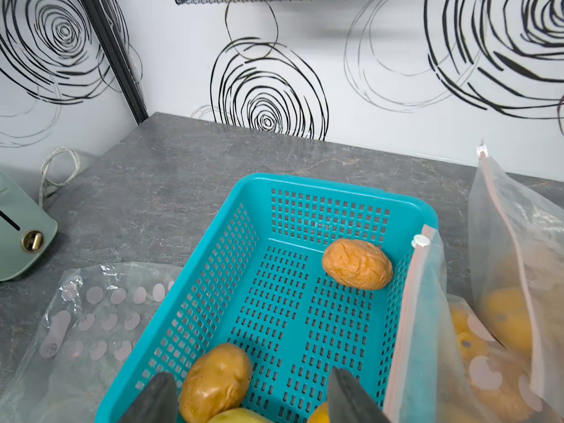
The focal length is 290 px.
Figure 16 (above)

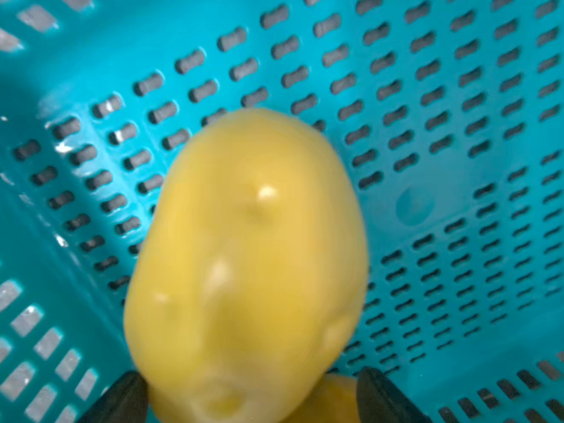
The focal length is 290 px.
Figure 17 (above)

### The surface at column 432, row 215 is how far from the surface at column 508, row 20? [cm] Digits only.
6.8

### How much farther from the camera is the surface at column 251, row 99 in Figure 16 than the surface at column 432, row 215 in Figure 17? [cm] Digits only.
55.9

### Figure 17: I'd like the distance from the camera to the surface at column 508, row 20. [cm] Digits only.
11.1

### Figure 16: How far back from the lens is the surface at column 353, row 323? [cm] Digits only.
38.5

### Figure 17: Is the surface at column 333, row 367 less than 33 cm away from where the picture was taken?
Yes.

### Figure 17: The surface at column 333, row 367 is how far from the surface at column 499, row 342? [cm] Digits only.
9.0

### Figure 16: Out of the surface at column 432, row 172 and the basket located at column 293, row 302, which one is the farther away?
surface at column 432, row 172

